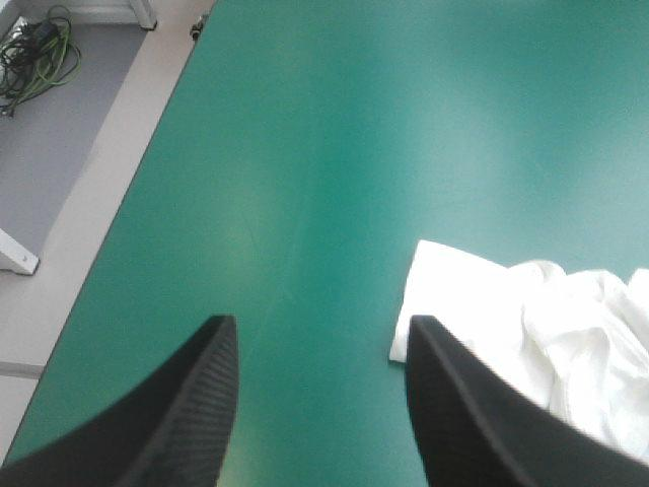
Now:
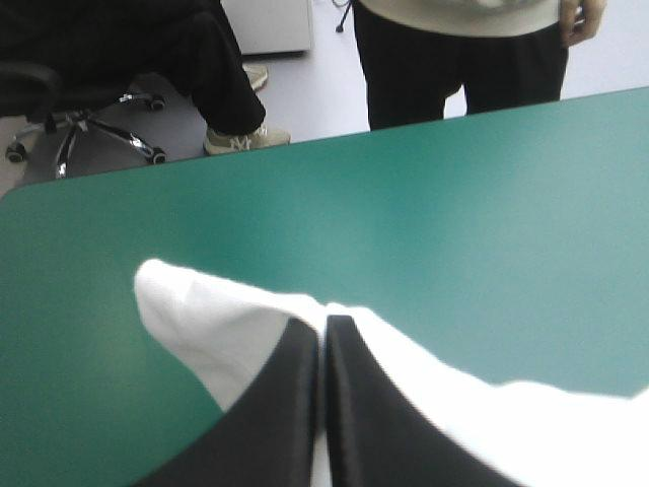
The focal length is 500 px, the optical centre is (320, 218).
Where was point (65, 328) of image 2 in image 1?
[246, 90]
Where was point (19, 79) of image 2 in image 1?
out of view
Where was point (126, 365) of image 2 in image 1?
[288, 122]
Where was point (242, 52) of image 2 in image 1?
out of view
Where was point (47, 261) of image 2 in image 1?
[238, 44]
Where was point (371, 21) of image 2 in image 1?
out of view
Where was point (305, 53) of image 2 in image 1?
out of view
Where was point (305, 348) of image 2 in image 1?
on the gripper
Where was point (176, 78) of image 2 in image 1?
out of view
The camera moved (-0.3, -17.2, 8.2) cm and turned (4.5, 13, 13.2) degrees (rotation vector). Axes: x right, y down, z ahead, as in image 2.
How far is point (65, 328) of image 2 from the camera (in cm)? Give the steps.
In image 1: (246, 90)
Lens distortion: small
Without the rotation = (246, 90) rotated by (-4.5, -13, -13.2) degrees = (102, 158)
Disparity in y = 158 - 328 = -170 px
Pixels from centre = 158 - 218 = -60 px
Depth = (focal length · move down - pixels from centre · move ahead) / disparity = (500 · (-17.2) - (-60) · 8.2) / (-170) = (-8600 - (-492)) / (-170) = -8108 / (-170) = 47.7 cm
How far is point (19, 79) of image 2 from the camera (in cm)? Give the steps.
In image 1: out of view, so can't triangulate
Depth by eye ≈ 130.5 cm
